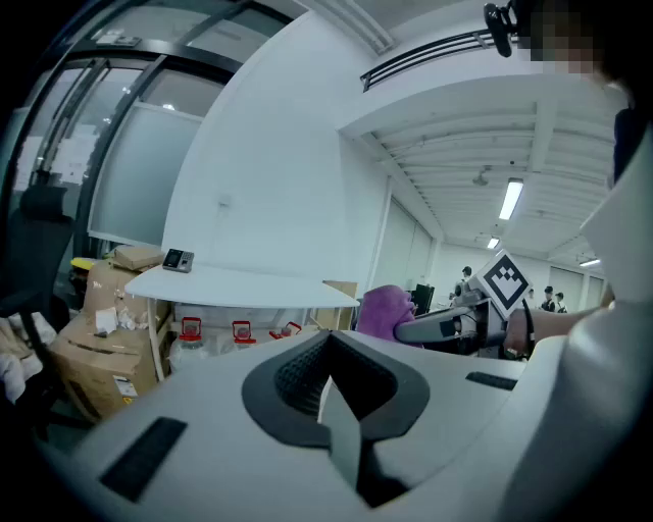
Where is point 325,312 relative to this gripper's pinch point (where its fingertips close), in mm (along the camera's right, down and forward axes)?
(-34, 425, 1230)

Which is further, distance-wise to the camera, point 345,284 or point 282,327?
point 345,284

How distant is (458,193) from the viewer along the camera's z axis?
2374 millimetres

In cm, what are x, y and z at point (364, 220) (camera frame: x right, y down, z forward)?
(49.0, -53.2, 203.8)

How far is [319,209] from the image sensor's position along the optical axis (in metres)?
1.529

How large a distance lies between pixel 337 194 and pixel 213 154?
1.237 metres

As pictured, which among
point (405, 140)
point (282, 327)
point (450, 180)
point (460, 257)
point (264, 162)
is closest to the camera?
point (282, 327)

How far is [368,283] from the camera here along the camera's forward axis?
7.507 ft

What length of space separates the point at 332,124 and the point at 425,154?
1.415 metres

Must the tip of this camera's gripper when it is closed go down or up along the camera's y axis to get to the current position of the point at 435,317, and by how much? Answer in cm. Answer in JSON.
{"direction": "down", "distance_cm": 2.2}

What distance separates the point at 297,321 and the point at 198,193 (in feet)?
4.239

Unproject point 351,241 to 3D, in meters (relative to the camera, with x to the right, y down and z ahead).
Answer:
(0.286, -0.233, 1.919)

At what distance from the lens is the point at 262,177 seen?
1.120m

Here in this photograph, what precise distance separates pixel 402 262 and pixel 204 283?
3599 mm

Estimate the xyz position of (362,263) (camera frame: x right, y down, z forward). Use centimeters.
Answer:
(48.3, 5.8, 216.3)

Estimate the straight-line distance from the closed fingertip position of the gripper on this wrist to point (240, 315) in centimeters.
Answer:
97.5

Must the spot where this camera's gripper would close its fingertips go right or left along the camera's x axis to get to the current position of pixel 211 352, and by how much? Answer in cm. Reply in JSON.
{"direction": "left", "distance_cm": 57.5}

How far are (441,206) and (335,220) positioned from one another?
10.308 ft

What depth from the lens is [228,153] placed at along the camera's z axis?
0.905 meters

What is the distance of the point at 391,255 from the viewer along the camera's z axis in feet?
9.700

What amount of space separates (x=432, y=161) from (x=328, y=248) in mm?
2116

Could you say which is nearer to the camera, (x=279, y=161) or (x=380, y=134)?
(x=279, y=161)

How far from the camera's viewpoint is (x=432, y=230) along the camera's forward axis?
4379 mm

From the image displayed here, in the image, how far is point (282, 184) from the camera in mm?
1233

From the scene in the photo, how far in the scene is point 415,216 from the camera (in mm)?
3530

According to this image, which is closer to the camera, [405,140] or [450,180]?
[405,140]

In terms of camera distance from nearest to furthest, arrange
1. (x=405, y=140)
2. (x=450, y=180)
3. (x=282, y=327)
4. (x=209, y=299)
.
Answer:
(x=209, y=299) → (x=282, y=327) → (x=405, y=140) → (x=450, y=180)
